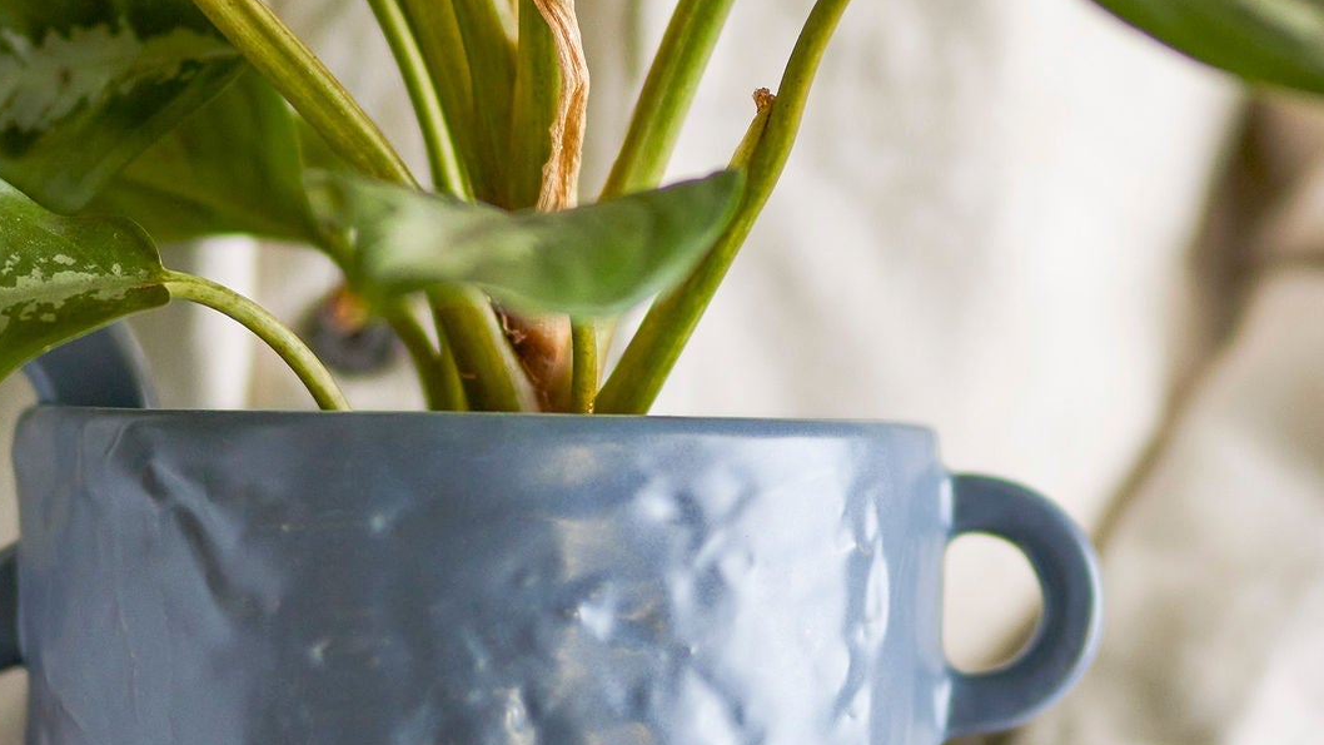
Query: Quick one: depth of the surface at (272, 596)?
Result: about 18 in
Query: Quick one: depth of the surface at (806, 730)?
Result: about 18 in
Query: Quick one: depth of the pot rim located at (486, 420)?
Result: about 18 in
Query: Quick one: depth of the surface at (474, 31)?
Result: about 20 in
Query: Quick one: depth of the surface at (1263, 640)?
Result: about 28 in
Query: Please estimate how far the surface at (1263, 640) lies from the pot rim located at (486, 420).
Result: about 13 in
